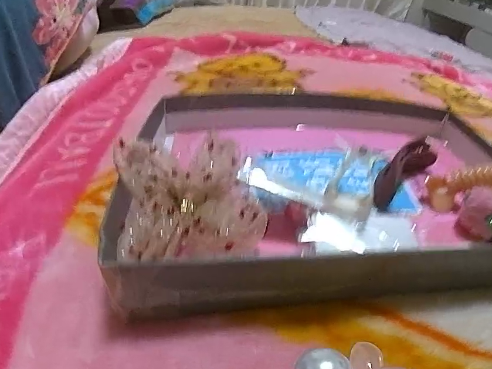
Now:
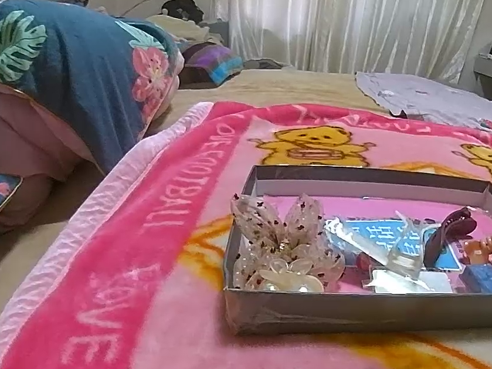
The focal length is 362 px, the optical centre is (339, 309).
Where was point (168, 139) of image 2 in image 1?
[75, 82]
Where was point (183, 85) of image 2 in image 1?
[105, 27]
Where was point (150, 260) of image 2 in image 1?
[36, 229]
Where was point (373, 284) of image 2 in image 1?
[309, 237]
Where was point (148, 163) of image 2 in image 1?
[49, 112]
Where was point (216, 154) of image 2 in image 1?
[127, 92]
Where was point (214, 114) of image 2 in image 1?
[131, 50]
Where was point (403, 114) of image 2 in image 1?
[345, 42]
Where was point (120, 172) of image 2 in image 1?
[16, 126]
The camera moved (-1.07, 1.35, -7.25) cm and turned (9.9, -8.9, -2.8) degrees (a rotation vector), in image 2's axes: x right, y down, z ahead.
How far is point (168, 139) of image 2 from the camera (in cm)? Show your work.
Same point in image 1: (75, 82)
Lens distortion: too large to triangulate
Depth by eye ≈ 49.5 cm
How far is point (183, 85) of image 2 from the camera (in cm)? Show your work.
Same point in image 1: (105, 27)
Lens distortion: too large to triangulate
Depth by eye ≈ 101.3 cm
